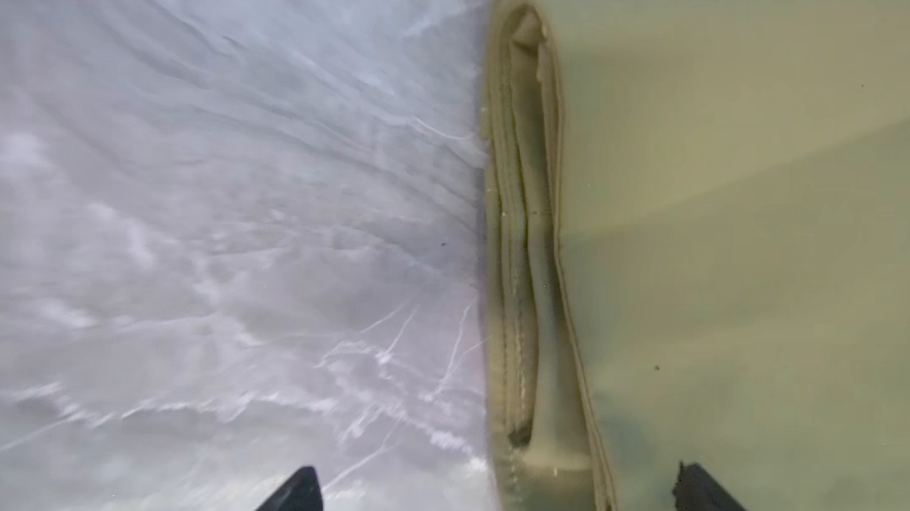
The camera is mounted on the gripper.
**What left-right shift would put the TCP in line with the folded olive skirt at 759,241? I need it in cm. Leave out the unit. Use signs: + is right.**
8.6

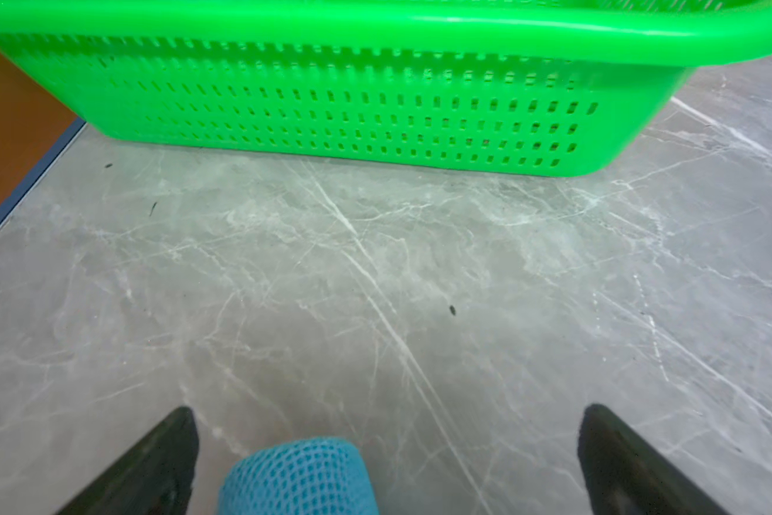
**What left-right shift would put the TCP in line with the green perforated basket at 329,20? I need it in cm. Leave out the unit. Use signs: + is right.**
-1.9

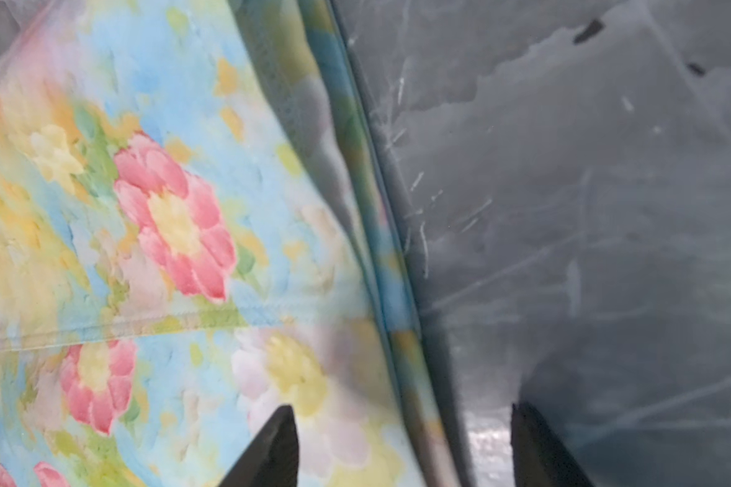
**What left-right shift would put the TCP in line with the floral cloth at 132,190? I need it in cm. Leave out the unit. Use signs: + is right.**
-8.8

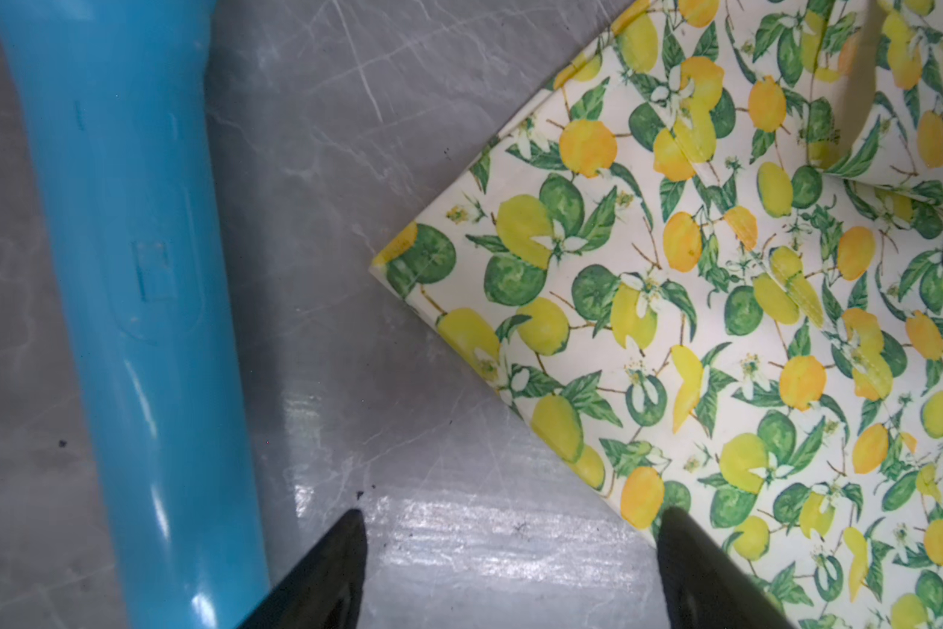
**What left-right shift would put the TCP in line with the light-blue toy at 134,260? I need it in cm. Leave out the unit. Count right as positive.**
-9.1

